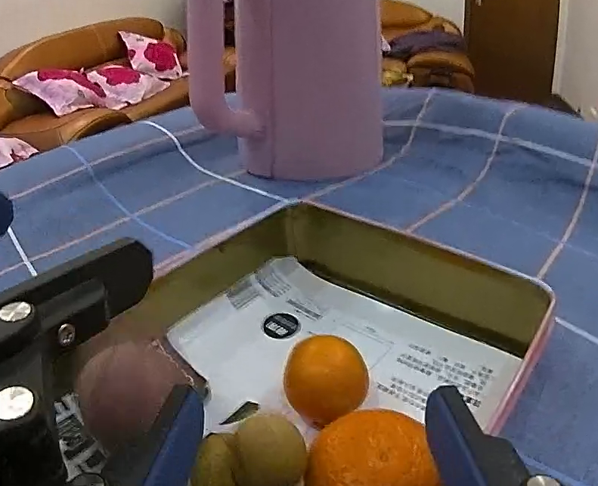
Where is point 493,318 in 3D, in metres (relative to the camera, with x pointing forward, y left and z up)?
(0.200, -0.090, -0.034)

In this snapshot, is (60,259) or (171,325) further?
(60,259)

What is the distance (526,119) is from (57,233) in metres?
0.40

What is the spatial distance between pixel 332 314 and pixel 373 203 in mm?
133

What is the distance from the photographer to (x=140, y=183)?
0.39 meters

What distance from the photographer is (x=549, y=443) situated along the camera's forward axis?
0.521ft

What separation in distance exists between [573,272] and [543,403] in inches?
4.65

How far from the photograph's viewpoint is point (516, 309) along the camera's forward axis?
0.19m

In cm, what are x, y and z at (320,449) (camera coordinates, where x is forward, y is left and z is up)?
(13.4, -0.7, -6.4)

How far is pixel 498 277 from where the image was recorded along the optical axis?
0.19m

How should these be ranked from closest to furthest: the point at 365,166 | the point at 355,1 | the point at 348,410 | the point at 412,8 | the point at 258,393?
the point at 348,410 → the point at 258,393 → the point at 355,1 → the point at 365,166 → the point at 412,8

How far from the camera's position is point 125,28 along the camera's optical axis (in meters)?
2.92

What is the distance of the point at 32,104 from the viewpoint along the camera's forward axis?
2.05 m

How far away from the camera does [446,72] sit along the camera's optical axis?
2.99 metres

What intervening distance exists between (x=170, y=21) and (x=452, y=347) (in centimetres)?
432.2

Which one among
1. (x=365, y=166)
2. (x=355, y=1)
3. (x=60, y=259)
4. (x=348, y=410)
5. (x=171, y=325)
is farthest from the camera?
(x=365, y=166)

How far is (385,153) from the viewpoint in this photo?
43.7 centimetres

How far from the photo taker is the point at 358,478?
12.2 cm

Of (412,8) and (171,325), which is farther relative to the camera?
(412,8)

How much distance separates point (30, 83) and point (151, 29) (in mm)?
1517

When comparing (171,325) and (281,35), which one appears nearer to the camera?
(171,325)

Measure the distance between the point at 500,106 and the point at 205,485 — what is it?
15.46 inches

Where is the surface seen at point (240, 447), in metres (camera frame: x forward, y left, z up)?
(0.134, 0.018, -0.063)
